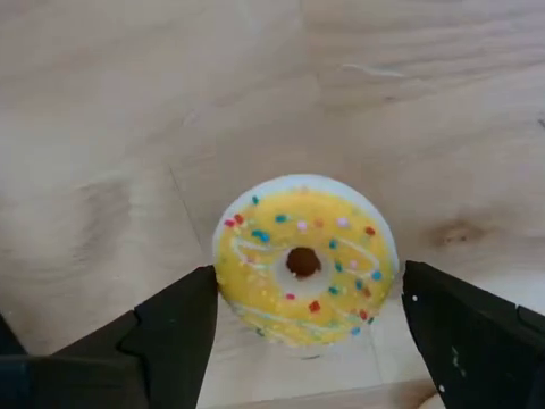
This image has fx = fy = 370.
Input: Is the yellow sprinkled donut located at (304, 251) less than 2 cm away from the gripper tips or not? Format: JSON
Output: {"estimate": true}
